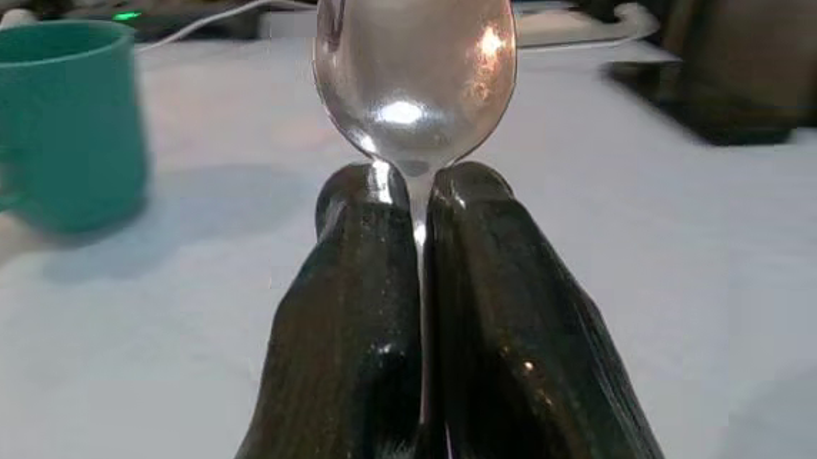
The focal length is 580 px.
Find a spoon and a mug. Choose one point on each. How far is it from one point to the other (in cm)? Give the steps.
Spoon: pixel (413, 23), depth ≈ 11.1 cm
Mug: pixel (42, 125), depth ≈ 24.3 cm
Gap across the image ≈ 14.4 cm
Depth gap = 24.3 − 11.1 = 13.2 cm
Straight-line distance = √(gap across the image² + depth gap²) = √(14.4² + 13.2²) = 19.5 cm
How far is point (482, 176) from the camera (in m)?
0.089
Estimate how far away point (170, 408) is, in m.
0.199
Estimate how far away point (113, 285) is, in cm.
25.6
